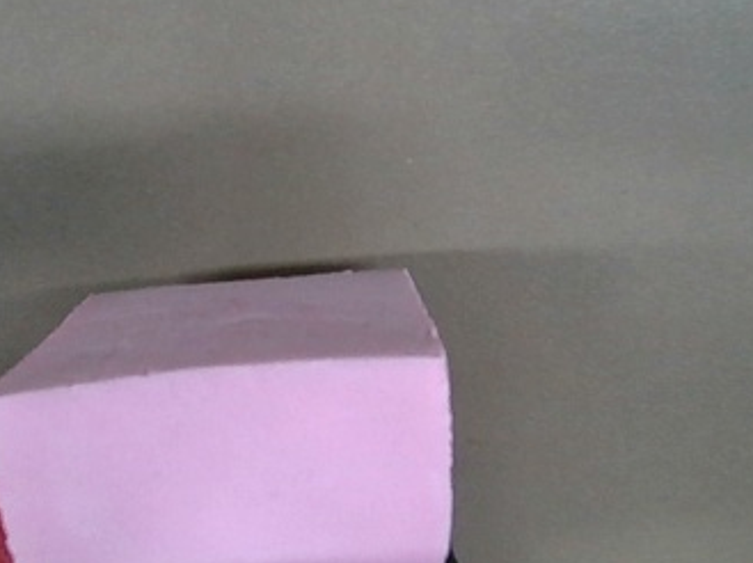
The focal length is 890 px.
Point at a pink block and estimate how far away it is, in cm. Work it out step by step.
Pixel: (218, 456)
Edge pixels: (8, 539), (449, 514)
Apparent size = √((449 − 8)² + (539 − 514)²) = 442 px
True size ≈ 6.0 cm
Distance = focal length × true size / apparent size = 890 × 6.0 / 442 = 12.1 cm
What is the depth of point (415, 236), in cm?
19.0
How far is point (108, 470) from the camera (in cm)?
11.7
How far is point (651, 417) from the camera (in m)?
0.197
